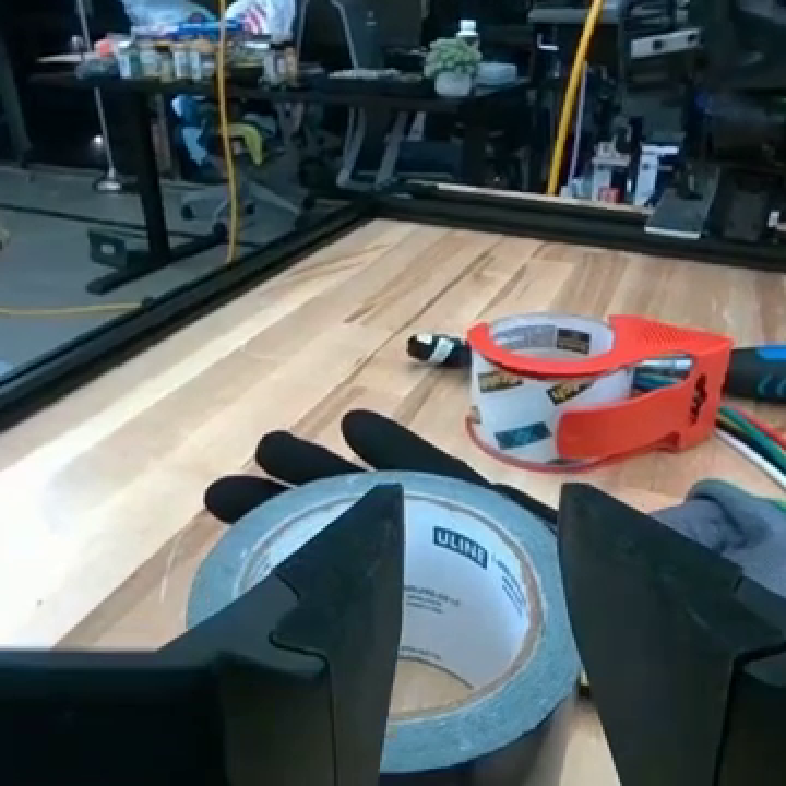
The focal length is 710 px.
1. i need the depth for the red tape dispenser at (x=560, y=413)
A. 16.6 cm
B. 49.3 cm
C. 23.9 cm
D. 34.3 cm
D
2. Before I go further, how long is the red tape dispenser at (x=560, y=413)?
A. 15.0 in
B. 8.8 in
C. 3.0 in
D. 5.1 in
D
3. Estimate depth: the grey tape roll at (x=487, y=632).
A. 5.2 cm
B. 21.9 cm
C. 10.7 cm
B
